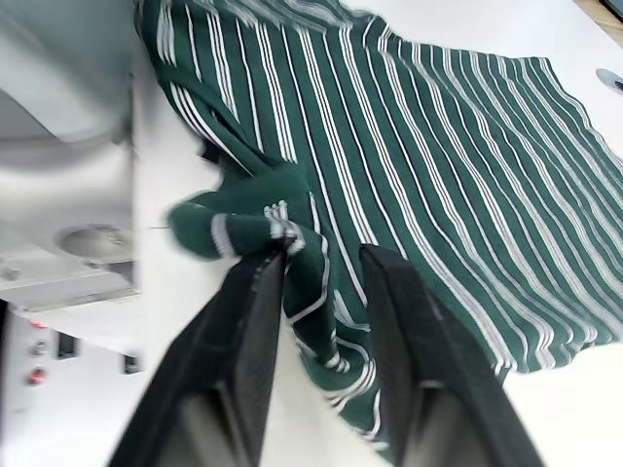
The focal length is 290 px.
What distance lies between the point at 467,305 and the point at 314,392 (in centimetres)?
10.9

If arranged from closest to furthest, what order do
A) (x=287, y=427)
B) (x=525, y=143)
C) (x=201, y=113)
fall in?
(x=287, y=427), (x=201, y=113), (x=525, y=143)

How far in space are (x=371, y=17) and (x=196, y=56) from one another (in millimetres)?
192

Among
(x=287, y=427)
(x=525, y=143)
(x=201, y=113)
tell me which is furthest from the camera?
(x=525, y=143)

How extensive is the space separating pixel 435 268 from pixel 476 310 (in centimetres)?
3.5

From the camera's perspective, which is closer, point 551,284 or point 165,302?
point 165,302

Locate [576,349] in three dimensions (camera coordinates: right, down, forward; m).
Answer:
(0.167, 0.067, 0.187)

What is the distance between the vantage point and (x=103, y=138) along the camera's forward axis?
0.19 meters

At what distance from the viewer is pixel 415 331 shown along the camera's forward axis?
0.06m

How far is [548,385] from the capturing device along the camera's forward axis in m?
0.17

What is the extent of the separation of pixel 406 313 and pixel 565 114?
1.298 feet

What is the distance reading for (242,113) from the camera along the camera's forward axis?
20.7 centimetres

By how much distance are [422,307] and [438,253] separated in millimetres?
146

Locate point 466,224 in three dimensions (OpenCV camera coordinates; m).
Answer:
(0.112, -0.016, 0.218)

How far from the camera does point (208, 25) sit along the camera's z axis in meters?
0.23

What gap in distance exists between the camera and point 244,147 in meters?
0.19

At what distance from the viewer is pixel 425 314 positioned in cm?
6.3

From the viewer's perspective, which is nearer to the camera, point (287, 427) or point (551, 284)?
point (287, 427)

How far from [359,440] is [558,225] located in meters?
0.23

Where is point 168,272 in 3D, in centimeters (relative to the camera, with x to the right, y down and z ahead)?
(-7.5, 1.4, 15.2)

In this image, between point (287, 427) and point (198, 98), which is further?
point (198, 98)

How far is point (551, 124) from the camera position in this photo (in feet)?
1.01

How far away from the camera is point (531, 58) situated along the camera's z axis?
1.189 feet
